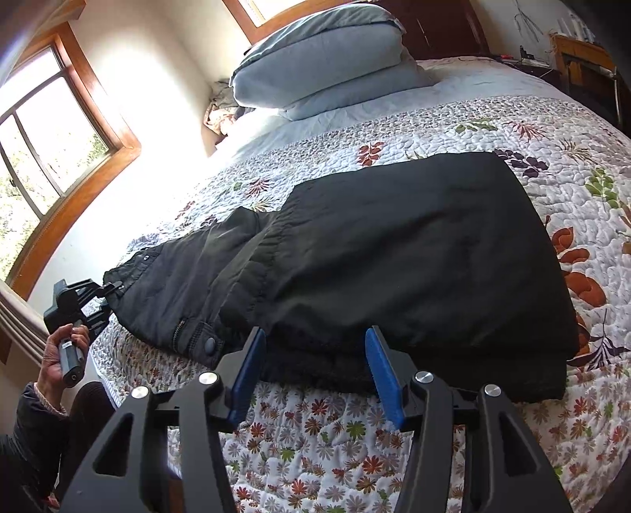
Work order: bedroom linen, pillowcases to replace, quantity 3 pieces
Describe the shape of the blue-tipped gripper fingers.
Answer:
They are long and narrow, like straight bars.
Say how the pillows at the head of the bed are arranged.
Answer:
The pillows are stacked on top of each other.
farther from camera: the floral quilt at pixel column 316, row 442 or pixel column 371, row 164? Use a full sentence.
Answer:
Of the floral quilt at pixel column 316, row 442 and pixel column 371, row 164, the one sitting further away is pixel column 371, row 164.
which is deeper pixel column 247, row 75 or pixel column 239, row 435
Use a full sentence.
Answer:
Looking at pixel column 247, row 75 and pixel column 239, row 435, the one further back is pixel column 247, row 75.
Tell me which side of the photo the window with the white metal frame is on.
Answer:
The large window is on the left side, but its frame is brown wood, not white metal.
What's the range from the camera to pixel column 160, row 310? Use a full sentence.
Answer:
The photo places pixel column 160, row 310 at a depth of 10.9 inches.
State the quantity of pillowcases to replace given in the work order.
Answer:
The work order lists 3 pieces.
